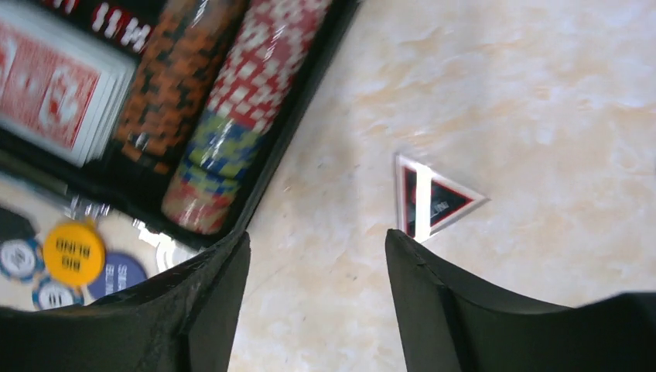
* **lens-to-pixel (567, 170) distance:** 22.6 centimeters.
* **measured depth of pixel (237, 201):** 20.3 centimeters.
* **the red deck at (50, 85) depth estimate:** 20.2 centimeters.
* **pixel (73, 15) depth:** 20.8 centimeters.
